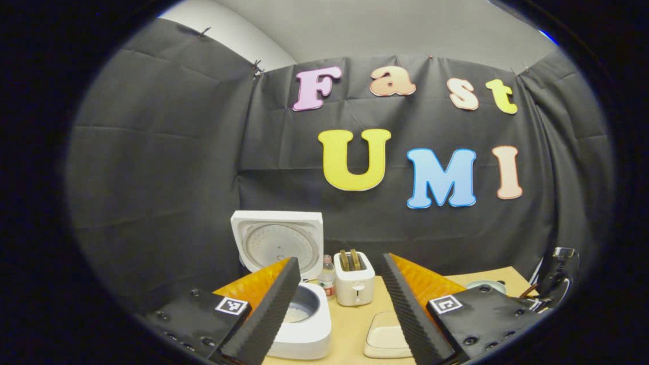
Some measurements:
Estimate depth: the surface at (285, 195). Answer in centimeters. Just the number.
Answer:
103
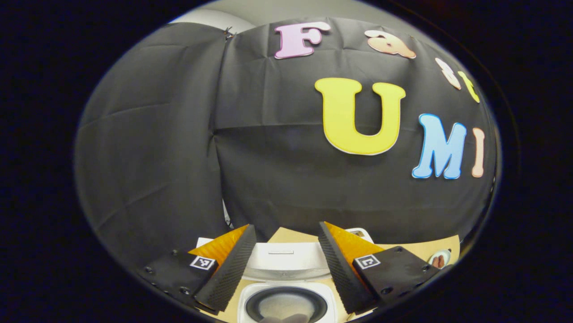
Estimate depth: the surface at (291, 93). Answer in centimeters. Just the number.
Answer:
56
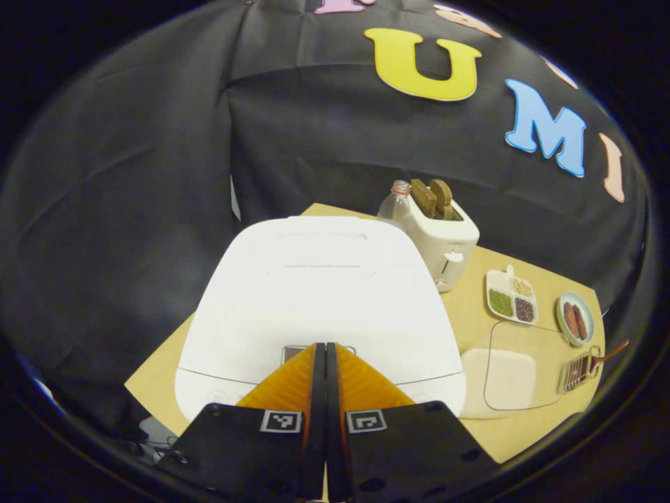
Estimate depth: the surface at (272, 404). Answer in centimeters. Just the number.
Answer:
8
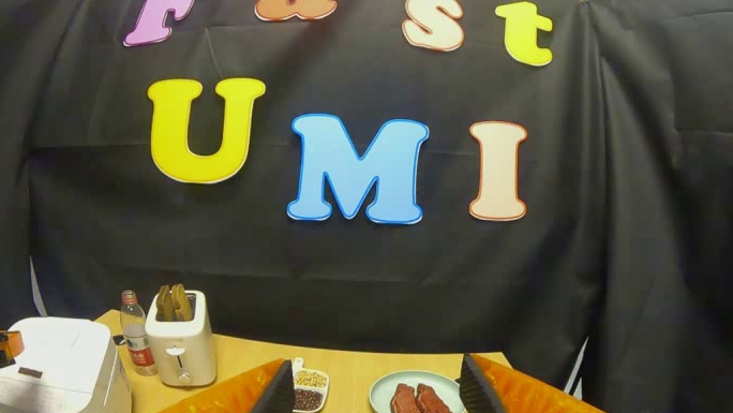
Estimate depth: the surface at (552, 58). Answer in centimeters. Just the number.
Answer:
89
